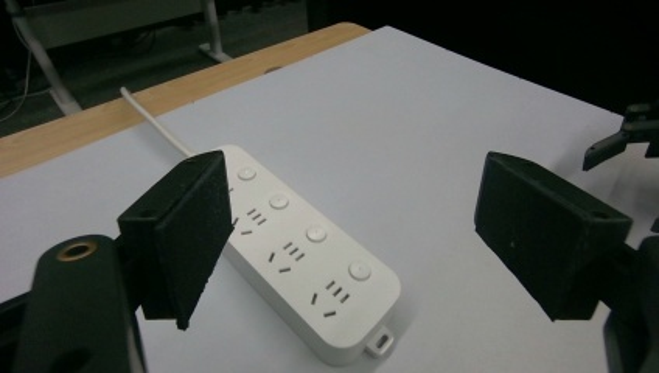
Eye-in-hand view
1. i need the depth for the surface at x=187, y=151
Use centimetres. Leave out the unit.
31.1
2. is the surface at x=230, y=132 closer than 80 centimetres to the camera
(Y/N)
Y.
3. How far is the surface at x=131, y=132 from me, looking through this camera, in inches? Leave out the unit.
14.0
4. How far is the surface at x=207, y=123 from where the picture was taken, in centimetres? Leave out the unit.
37.9
